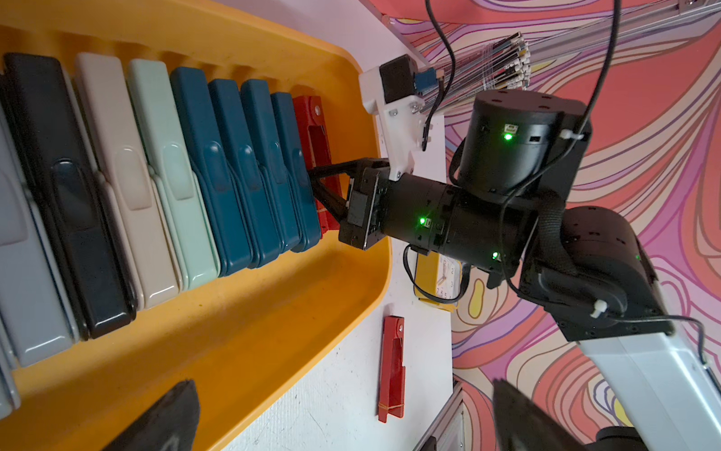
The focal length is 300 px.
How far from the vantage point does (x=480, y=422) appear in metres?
0.764

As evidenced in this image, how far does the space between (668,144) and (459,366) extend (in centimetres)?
59.4

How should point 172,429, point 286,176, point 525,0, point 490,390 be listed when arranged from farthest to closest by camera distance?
point 490,390 > point 525,0 > point 286,176 > point 172,429

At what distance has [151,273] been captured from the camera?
0.581 ft

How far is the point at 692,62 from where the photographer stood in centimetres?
55.8

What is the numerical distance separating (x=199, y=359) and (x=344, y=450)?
25.5cm

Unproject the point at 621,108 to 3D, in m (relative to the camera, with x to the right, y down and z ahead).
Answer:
(0.488, -0.206, 0.606)

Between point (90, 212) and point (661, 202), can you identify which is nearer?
point (90, 212)

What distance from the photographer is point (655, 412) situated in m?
0.231

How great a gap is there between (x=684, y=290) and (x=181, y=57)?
2.654ft

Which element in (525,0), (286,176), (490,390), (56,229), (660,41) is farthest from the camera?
(490,390)

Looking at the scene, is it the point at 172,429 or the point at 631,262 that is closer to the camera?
the point at 172,429

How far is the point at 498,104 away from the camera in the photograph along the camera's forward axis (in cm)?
20.1

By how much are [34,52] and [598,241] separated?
1.170 ft

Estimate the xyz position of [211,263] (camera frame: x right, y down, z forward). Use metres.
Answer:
(-0.106, 0.025, 0.208)

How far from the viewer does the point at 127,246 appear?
16.8 cm

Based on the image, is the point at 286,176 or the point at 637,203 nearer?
the point at 286,176

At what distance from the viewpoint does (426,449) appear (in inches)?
22.88

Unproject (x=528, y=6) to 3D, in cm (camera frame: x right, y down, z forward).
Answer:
(28.7, -35.4, 54.3)

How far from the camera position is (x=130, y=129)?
0.168 m

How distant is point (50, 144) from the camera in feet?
0.459

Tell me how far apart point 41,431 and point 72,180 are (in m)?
0.134

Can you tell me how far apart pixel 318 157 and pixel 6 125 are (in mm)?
235
